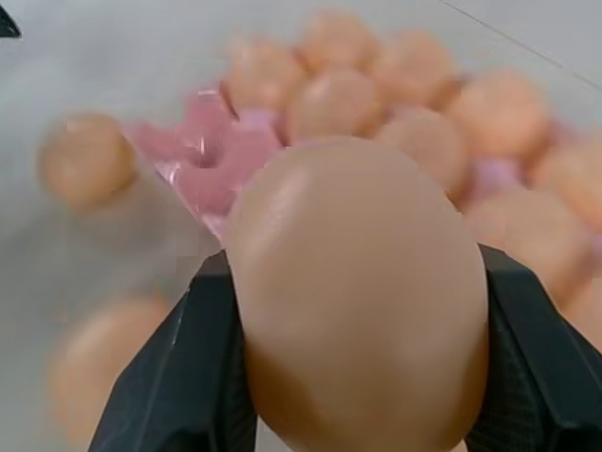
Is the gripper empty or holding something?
Holding something
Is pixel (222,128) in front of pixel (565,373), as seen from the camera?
nope
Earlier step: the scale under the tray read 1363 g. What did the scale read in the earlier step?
1363 g
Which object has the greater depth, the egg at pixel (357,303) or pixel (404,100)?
pixel (404,100)
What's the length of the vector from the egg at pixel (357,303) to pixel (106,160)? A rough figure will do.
22 centimeters
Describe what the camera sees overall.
A dark gripper has a brown egg between its jaws, close to the camera. Behind it, blurry, a pink tray holds many more brown eggs. A couple of round brown items lie outside the tray on a pale grey surface.
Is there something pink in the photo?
Yes, there is.
